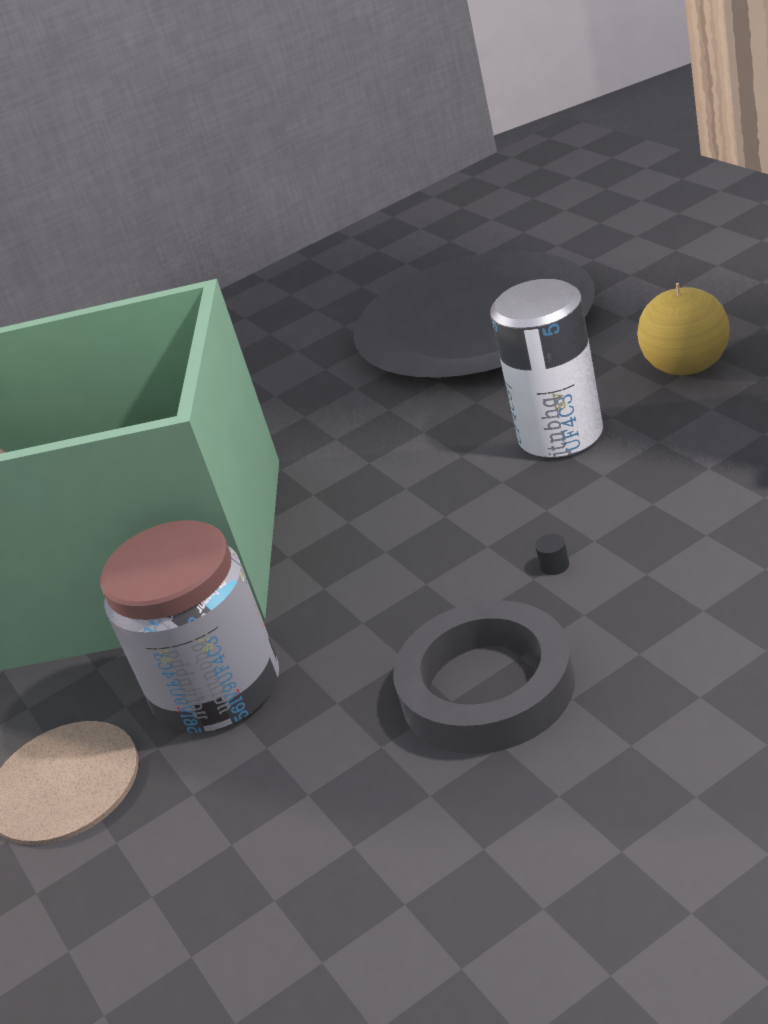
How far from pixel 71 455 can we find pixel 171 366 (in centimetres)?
19.9

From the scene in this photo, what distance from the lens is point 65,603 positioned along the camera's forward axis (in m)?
0.949

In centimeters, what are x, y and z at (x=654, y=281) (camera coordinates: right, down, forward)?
(24.1, -20.5, 121.3)

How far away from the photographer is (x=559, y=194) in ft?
4.605

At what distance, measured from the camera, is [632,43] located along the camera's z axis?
407.4cm

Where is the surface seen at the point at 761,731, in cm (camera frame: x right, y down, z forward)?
(21.4, 12.5, 77.4)

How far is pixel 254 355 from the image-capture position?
1280 mm

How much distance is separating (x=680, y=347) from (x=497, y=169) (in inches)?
20.61

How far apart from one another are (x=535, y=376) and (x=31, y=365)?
0.389 metres

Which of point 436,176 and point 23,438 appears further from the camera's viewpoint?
point 436,176

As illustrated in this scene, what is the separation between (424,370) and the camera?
3.795 feet

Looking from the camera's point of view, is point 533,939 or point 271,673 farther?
point 271,673

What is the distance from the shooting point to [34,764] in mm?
890

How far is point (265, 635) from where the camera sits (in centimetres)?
88.6

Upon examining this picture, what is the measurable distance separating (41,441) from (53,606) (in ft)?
0.642

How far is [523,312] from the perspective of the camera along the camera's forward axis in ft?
3.188

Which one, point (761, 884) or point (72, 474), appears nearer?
point (761, 884)
